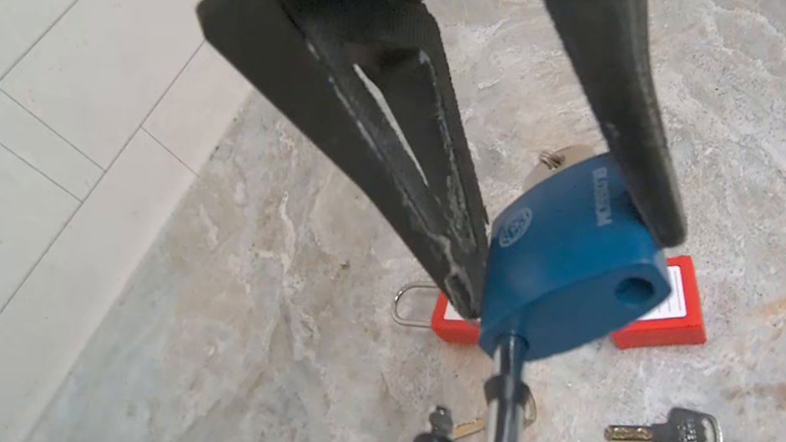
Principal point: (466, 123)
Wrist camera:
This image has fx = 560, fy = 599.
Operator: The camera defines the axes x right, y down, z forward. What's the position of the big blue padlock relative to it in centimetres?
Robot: (2.4, 1.9, 9.9)
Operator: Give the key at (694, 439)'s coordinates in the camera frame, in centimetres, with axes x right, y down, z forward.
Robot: (11.9, 12.2, 26.1)
